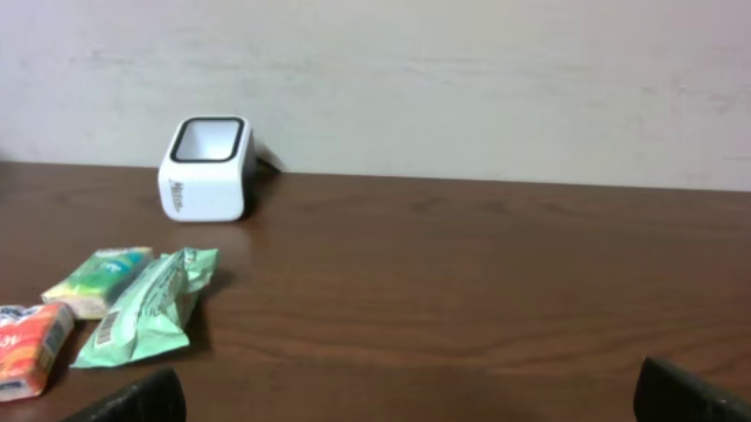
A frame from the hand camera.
Suppose the orange tissue pack gets towed away from the green packet at (x=139, y=329). Which side of the orange tissue pack is at the front, left or right? Answer in JSON. Answer: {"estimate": "left"}
Of the two ends of the x-interval covering the orange tissue pack and the green packet at (x=139, y=329), which, right or left, is set by the orange tissue pack? Answer in JSON. Answer: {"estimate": "left"}
